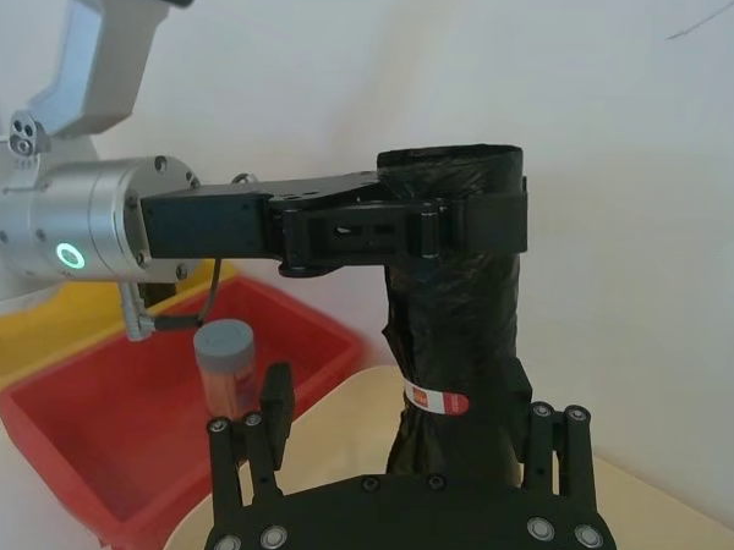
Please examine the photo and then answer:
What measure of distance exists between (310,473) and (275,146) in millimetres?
294

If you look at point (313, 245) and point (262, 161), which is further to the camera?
point (262, 161)

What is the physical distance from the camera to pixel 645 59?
235mm

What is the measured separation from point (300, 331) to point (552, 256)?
0.867ft

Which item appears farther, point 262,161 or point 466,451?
point 262,161

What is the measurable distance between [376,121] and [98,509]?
316 mm

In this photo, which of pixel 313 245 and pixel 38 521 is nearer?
pixel 313 245

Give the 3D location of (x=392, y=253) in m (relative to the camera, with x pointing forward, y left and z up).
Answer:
(0.151, -0.008, 0.007)

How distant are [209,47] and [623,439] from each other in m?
0.48

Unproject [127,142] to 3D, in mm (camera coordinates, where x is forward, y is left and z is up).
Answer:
(619, 309, 172)

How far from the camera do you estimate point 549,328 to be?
33.9 cm

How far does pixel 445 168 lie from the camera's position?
14.6 cm

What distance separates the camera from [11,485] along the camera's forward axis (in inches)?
14.69

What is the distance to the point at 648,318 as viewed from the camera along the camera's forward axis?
289mm

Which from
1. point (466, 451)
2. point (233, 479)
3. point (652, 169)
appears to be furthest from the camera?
point (652, 169)

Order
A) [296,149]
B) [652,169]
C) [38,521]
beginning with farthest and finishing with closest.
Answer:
1. [296,149]
2. [38,521]
3. [652,169]

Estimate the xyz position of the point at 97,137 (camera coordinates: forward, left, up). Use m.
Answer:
(0.666, 0.375, 0.192)

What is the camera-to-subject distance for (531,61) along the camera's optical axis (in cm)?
27.3

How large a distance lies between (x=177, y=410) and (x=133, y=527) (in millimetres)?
169

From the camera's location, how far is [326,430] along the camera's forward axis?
37.9 centimetres

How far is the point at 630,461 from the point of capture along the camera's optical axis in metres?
0.33

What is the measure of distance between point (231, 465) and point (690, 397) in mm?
283

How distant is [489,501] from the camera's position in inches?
4.09
